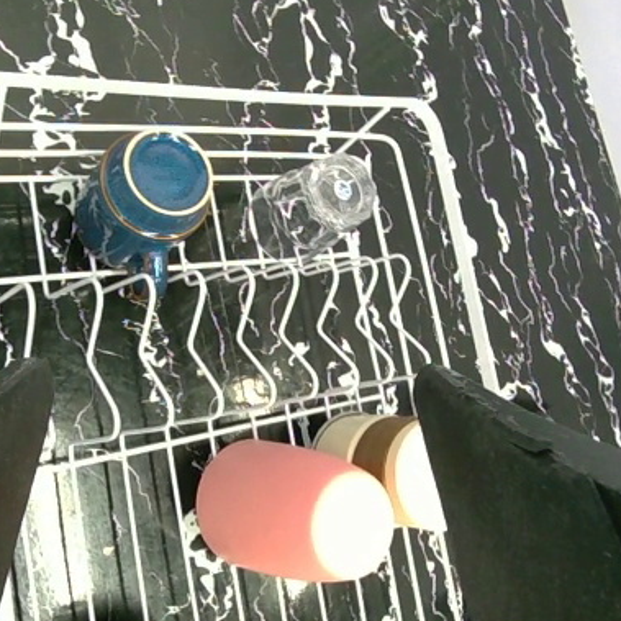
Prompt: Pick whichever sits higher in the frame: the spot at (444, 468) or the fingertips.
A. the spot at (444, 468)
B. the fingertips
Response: B. the fingertips

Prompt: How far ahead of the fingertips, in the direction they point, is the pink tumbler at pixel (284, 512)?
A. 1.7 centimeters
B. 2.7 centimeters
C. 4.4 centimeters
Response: C. 4.4 centimeters

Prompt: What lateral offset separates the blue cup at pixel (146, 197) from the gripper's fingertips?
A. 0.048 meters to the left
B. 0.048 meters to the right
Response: A. 0.048 meters to the left

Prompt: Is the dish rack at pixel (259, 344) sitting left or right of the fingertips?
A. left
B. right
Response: B. right

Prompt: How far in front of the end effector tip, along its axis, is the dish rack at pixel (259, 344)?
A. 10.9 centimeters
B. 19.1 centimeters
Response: B. 19.1 centimeters

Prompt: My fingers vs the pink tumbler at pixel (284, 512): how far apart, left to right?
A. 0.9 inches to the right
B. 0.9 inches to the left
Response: A. 0.9 inches to the right

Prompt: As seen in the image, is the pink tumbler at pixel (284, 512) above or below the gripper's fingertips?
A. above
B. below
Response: B. below

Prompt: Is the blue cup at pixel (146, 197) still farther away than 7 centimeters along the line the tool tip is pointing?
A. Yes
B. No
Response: A. Yes

